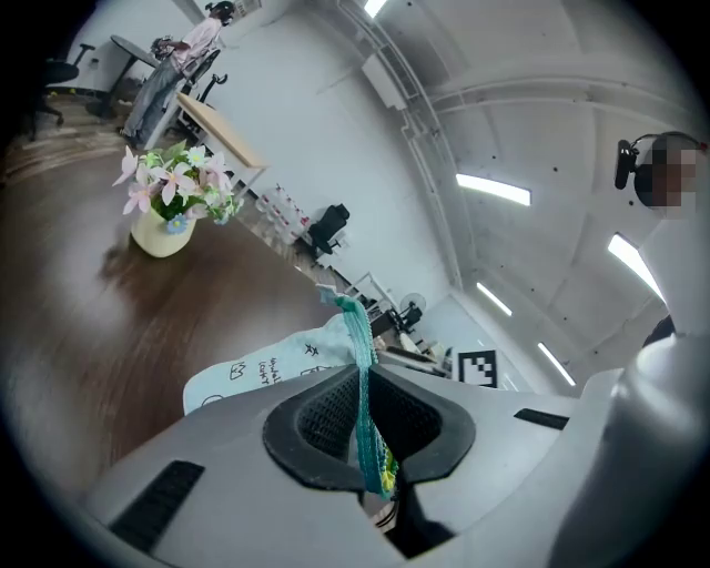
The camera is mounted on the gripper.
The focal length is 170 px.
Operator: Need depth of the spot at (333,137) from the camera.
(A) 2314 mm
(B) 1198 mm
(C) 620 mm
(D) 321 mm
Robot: A
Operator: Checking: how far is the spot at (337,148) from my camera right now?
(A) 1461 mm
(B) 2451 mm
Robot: B
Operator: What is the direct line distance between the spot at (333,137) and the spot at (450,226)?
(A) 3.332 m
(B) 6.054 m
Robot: A
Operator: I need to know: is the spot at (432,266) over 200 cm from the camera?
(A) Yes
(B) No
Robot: A
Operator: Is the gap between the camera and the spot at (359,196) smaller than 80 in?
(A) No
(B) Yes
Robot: A
